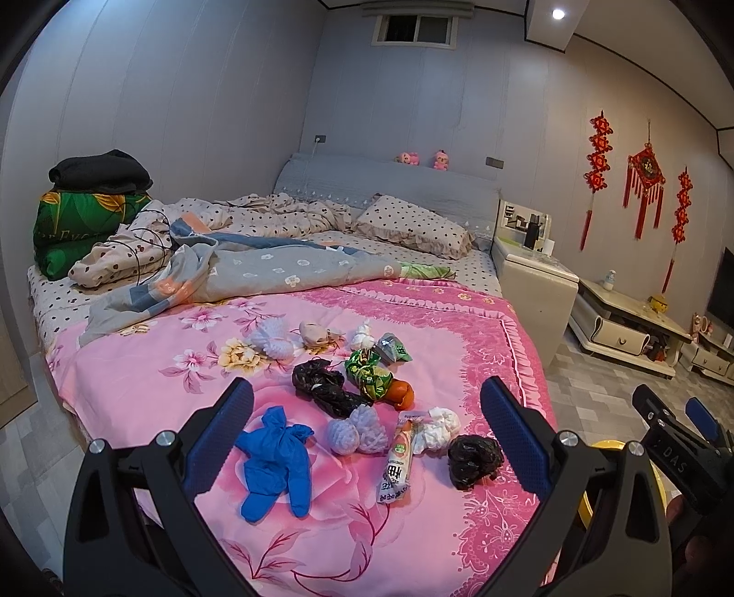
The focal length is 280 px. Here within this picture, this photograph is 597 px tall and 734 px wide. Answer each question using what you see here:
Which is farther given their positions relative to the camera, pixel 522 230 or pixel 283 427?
pixel 522 230

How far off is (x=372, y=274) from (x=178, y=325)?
2.110ft

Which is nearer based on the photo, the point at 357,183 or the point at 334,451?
the point at 334,451

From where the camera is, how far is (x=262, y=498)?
0.219 metres

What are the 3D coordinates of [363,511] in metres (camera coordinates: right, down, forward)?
(-0.005, 0.215, 0.225)

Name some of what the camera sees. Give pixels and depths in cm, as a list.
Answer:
- pink bedspread (138, 395): 28.8 cm

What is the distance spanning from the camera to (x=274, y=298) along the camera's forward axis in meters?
0.719

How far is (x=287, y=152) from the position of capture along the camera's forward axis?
2.515 meters

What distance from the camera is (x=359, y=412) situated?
316mm

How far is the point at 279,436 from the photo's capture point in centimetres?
28.3

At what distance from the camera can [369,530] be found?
204 mm

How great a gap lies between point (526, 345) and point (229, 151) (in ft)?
7.635

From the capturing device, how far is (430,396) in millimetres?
443

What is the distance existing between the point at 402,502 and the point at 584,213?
2750 millimetres

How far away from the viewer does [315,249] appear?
1.076 metres

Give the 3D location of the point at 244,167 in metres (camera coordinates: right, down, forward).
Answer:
(-1.060, -1.116, 2.067)

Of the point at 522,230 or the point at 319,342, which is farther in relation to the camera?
the point at 522,230

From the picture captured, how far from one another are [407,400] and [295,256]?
73.5 cm
